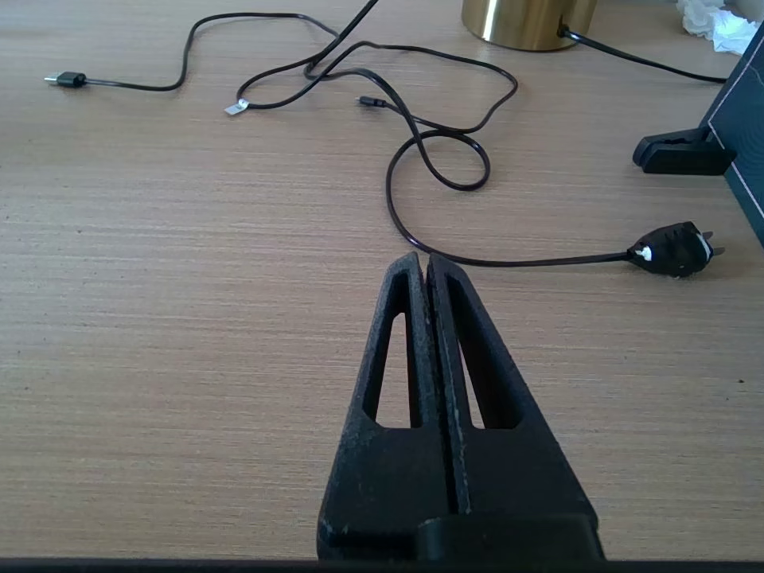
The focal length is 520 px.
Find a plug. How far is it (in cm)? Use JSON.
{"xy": [674, 251], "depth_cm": 30.0}
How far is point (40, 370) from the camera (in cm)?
26.0
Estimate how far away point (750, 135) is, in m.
0.342
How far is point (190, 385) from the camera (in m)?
0.257
